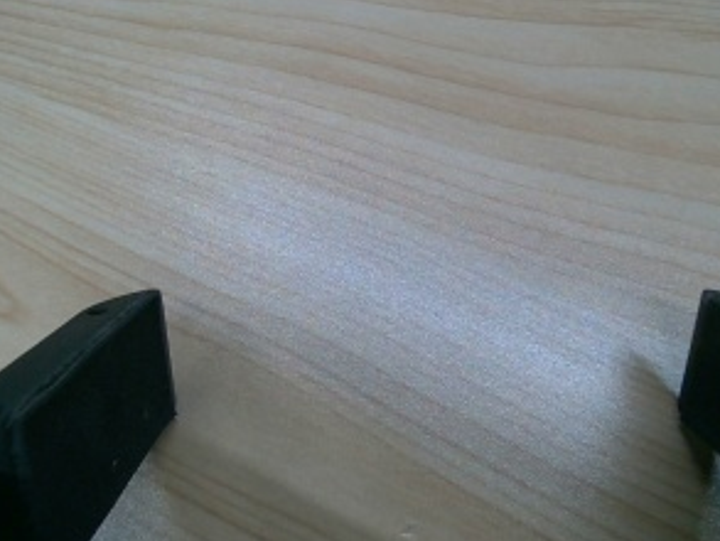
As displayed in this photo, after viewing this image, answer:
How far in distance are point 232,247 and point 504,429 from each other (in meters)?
0.065

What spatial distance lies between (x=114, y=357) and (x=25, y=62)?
112 millimetres

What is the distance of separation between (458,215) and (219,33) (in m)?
0.084

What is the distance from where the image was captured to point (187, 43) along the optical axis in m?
0.143

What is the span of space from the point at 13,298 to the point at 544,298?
0.108 m

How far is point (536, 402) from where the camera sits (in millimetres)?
97

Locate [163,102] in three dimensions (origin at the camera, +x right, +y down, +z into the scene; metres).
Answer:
(-0.049, -0.042, 0.133)

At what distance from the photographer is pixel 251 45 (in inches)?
5.58

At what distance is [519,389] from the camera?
0.098 meters

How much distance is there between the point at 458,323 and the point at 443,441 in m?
0.023

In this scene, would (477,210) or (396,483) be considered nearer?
(396,483)

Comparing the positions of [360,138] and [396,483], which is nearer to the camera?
[396,483]

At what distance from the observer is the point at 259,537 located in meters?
0.088

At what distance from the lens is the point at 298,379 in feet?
0.328

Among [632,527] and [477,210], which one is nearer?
[632,527]

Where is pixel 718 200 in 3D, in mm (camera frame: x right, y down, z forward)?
(79, -15, 115)

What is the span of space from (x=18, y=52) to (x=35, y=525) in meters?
0.134

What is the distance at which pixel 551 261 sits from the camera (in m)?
0.109

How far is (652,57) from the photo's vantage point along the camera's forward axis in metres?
0.135

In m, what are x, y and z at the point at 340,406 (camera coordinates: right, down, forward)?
(-0.004, 0.025, 0.098)

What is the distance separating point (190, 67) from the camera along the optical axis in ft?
0.454
